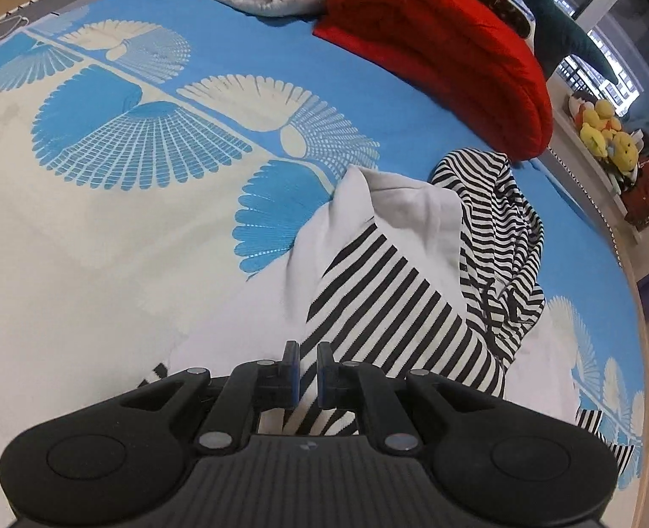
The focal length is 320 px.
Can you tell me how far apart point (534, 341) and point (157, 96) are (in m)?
0.584

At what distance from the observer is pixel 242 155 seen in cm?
30.0

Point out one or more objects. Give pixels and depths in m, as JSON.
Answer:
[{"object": "bedspread", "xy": [106, 251], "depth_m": 0.200}, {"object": "red quilted cover", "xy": [451, 60], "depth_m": 0.505}]

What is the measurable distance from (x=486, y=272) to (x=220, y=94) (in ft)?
1.332

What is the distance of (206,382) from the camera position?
8.6 cm

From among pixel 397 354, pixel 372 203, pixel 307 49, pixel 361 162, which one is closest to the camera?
pixel 397 354

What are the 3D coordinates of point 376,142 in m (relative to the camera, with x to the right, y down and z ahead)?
(0.073, -0.168, 0.410)

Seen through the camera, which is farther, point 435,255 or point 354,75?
point 354,75

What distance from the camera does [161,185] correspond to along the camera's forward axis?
9.69 inches

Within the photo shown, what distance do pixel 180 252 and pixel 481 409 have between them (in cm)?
22.5

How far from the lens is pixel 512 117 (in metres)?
0.540

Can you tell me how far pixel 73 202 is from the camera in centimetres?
20.1

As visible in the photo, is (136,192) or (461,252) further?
(461,252)

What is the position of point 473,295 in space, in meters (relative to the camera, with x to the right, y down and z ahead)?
(0.173, 0.036, 0.336)

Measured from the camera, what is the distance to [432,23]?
0.449 meters

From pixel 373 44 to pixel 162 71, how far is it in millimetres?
443

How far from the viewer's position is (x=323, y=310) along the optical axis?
0.816ft

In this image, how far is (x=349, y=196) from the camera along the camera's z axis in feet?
0.997
